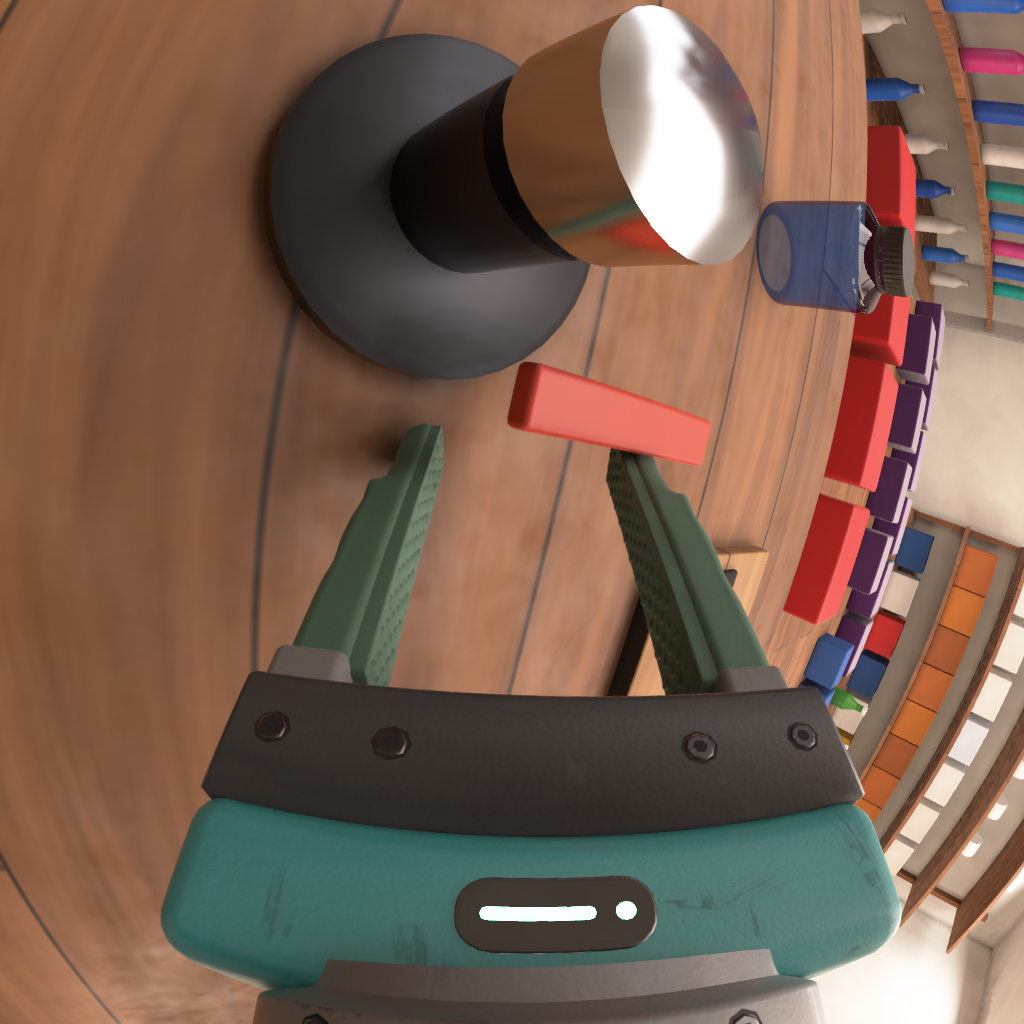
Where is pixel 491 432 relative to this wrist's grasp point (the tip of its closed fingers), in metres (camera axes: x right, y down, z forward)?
(-0.012, -0.010, 0.021)

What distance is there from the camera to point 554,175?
0.260 ft

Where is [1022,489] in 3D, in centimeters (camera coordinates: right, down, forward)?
(351.1, -15.5, 233.6)

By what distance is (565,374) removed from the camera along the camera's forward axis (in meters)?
0.117

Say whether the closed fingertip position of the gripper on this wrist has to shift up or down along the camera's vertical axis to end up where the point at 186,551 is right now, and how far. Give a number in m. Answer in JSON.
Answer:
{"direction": "down", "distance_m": 0.031}

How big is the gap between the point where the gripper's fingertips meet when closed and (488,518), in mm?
41

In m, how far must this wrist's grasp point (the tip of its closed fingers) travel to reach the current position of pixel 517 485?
0.037

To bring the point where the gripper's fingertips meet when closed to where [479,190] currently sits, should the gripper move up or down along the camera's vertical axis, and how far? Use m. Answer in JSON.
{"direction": "up", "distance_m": 0.051}

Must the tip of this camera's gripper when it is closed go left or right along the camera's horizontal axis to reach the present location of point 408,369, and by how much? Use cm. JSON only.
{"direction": "left", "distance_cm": 3.6}

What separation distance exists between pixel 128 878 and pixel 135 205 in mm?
244

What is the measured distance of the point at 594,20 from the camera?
0.152 meters

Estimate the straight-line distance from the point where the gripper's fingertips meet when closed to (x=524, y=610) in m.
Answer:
0.087

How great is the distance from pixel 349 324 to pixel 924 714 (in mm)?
3935

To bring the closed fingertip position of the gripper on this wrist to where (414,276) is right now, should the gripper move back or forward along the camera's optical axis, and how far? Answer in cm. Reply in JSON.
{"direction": "back", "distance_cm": 2.9}

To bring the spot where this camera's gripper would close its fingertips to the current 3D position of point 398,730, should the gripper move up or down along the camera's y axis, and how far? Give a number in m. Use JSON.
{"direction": "down", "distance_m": 0.045}

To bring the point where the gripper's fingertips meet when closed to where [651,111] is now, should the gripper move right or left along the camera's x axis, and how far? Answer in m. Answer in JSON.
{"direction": "right", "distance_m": 0.018}

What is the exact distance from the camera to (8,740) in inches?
3.96

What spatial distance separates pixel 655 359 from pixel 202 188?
200 millimetres

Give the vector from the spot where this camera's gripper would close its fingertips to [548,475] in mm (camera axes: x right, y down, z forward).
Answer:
(10, 4, 45)

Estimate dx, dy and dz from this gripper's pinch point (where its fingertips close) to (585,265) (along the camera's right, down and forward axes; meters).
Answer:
(0.022, -0.071, 0.008)
